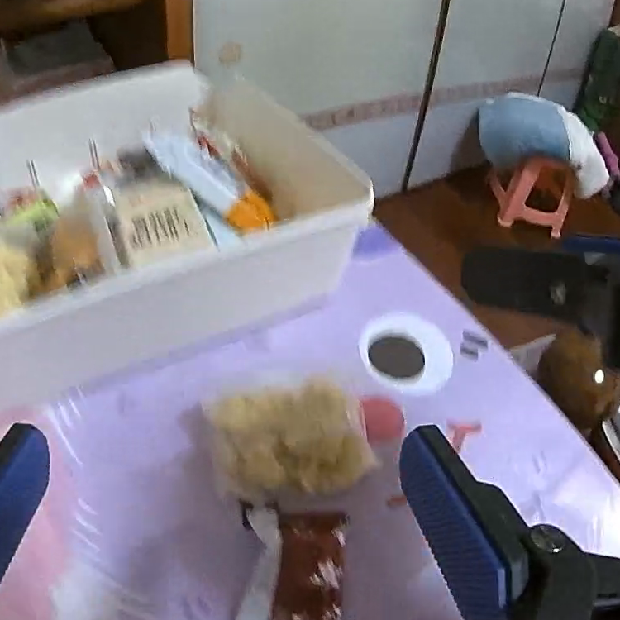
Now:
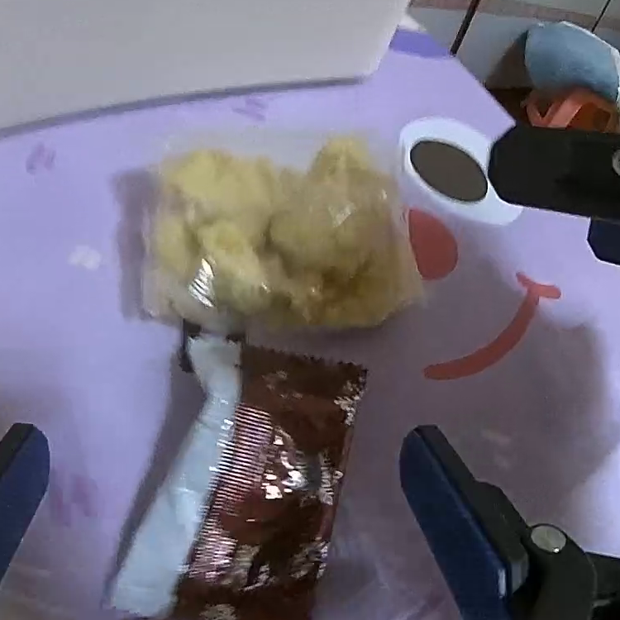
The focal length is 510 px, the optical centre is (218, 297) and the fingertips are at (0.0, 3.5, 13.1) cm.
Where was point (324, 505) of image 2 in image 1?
[335, 590]
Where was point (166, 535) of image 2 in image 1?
[253, 616]
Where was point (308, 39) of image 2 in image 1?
[288, 293]
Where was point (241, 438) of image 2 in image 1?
[285, 561]
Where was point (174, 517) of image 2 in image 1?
[255, 606]
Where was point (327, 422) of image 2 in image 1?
[330, 545]
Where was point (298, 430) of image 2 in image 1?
[314, 553]
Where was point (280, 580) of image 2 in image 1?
out of view
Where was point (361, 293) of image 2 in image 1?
[341, 469]
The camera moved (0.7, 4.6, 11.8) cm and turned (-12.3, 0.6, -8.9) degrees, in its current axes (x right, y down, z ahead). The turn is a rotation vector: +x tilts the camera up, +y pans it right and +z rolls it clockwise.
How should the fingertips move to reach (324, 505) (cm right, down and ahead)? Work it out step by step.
In image 1: (335, 590)
Lens distortion: too large to triangulate
Depth ≈ 12.5 cm
Right of the camera ≈ 2.8 cm
Down from the camera ≈ 5.5 cm
From the fingertips = (right, down, depth) - fingertips = (2.8, 5.5, 12.5) - (0.0, 3.5, 13.1) = (2.8, 2.0, -0.6) cm
Between the fingers? maybe
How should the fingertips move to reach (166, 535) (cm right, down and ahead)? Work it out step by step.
In image 1: (253, 616)
Lens distortion: too large to triangulate
Depth ≈ 11.7 cm
Right of the camera ≈ -1.3 cm
Down from the camera ≈ 5.9 cm
From the fingertips = (right, down, depth) - fingertips = (-1.3, 5.9, 11.7) - (0.0, 3.5, 13.1) = (-1.3, 2.4, -1.4) cm
Between the fingers? no
